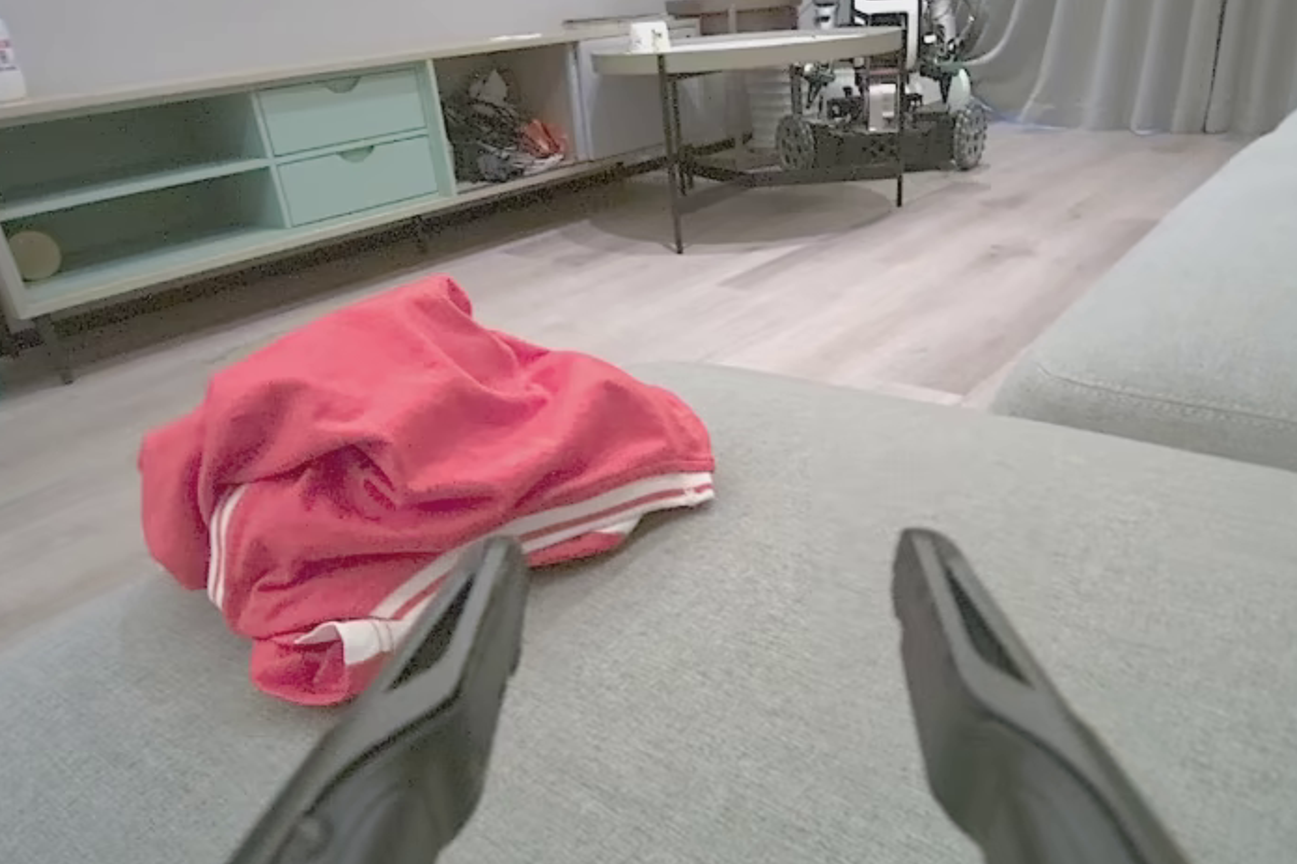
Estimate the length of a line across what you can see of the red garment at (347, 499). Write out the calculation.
Actual size ≈ 18.4 cm
Edge pixels: (190, 587), (598, 361)
Apparent size = √((598 - 190)² + (587 - 361)²) = 466 px
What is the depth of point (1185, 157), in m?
2.685
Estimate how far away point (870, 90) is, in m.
2.750
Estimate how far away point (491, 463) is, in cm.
33.8
